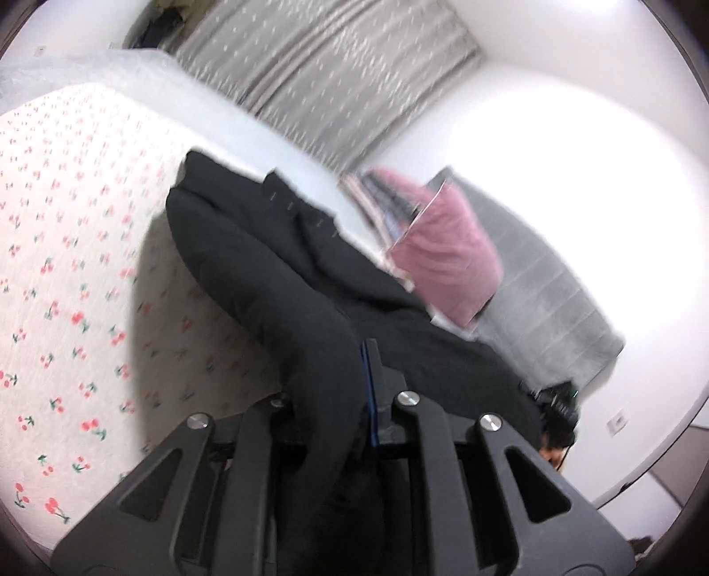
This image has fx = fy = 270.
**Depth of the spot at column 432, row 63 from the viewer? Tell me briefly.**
About 6.5 feet from the camera.

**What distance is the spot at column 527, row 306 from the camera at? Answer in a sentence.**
It's about 3.7 feet away.

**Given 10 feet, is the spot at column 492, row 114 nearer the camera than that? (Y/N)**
Y

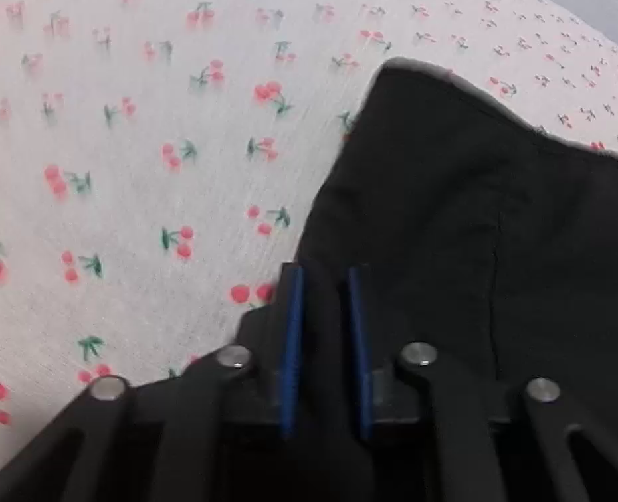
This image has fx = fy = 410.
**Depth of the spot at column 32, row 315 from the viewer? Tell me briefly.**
About 0.3 feet from the camera.

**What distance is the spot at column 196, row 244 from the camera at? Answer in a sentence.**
It's about 0.4 feet away.

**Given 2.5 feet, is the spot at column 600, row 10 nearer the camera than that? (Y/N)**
Y

